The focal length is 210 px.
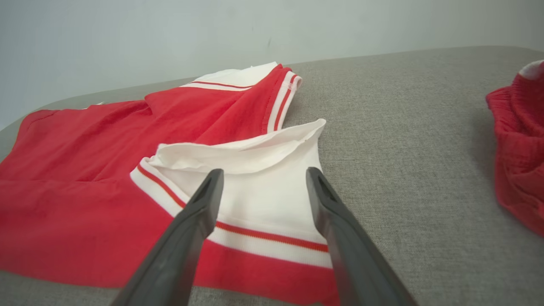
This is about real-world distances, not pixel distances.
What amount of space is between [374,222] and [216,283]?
0.338 ft

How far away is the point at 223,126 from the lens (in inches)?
7.15

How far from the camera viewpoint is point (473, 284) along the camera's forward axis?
102 mm

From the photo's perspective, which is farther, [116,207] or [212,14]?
[212,14]

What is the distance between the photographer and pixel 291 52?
500mm

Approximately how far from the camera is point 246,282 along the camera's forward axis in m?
0.117

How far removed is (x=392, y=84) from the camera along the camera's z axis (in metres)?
0.238

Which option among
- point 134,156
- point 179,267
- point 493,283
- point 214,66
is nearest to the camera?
point 179,267

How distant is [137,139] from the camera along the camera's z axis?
20.9 cm

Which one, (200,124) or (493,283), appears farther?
(200,124)

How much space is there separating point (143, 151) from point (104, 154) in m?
0.058

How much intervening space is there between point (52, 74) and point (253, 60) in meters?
0.641

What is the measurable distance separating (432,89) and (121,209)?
12.16 inches

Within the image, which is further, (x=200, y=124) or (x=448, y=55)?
(x=448, y=55)

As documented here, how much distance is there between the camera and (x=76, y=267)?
135mm

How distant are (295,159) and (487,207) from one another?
0.416 feet

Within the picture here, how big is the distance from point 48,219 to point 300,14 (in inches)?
20.16

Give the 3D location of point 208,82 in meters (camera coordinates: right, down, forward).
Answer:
(-0.082, -0.089, 0.268)

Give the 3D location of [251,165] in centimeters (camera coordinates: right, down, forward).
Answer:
(-1.5, 1.0, 16.0)

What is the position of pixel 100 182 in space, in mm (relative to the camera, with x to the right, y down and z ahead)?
(-142, 25, 170)

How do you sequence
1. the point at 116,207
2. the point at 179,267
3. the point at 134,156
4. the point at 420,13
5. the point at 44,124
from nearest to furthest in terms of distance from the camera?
the point at 179,267 < the point at 116,207 < the point at 134,156 < the point at 44,124 < the point at 420,13

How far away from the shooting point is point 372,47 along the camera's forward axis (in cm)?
47.0

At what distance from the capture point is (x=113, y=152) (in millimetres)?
213
